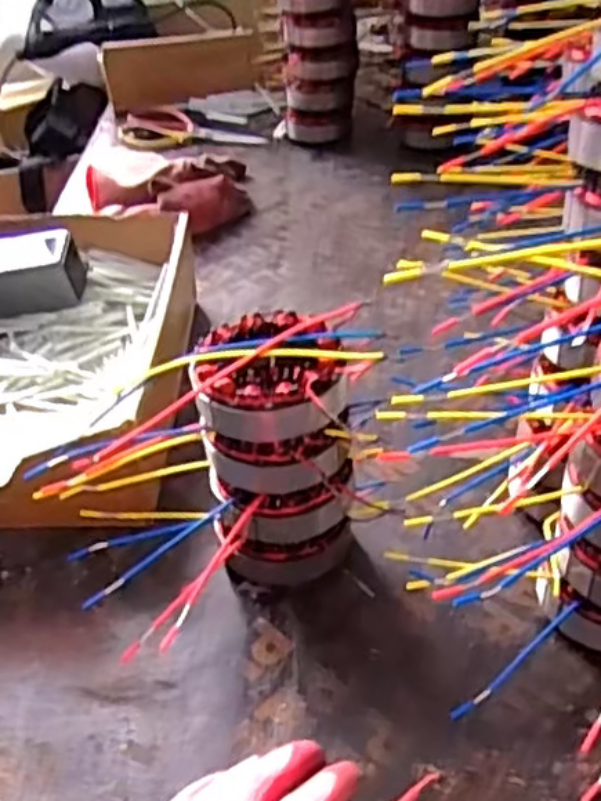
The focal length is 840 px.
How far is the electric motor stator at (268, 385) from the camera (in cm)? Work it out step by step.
Edges: (190, 377), (345, 377)
Physical size ~ 8.9 cm
Apparent size = 345 - 190 = 155 px
Distance from the camera = focal length * physical size / apparent size = 840 * 8.9 / 155 = 48.2 cm
